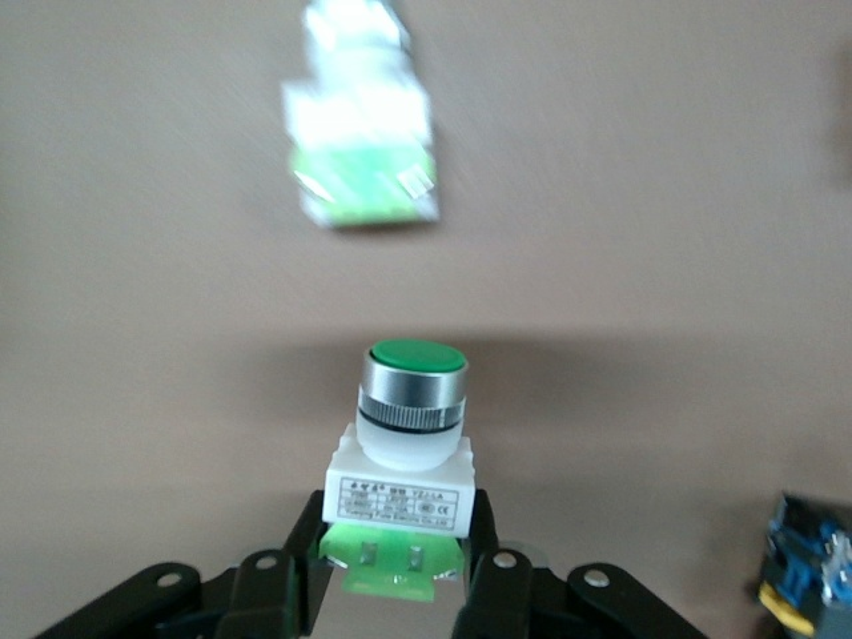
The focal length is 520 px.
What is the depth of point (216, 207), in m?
0.168
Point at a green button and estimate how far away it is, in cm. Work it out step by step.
Pixel: (416, 356)
Edge pixels: (373, 356), (463, 356)
Span in pixels = 463 - 373 = 90 px
True span ~ 2.4 cm
Depth = focal length * true span / span in pixels = 520 * 2.4 / 90 = 13.9 cm
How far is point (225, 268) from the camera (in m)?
0.172
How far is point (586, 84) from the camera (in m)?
0.163
